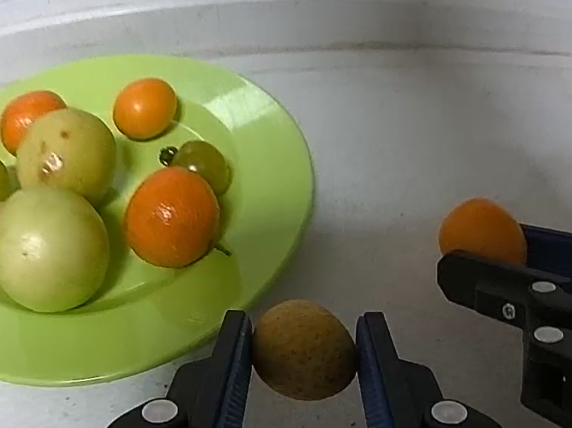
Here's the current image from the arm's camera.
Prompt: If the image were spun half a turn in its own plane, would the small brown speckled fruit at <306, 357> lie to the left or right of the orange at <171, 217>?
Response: left

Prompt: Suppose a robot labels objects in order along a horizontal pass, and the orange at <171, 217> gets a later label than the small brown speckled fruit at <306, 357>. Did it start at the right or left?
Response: right

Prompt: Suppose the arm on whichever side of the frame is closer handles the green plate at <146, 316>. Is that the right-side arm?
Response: no

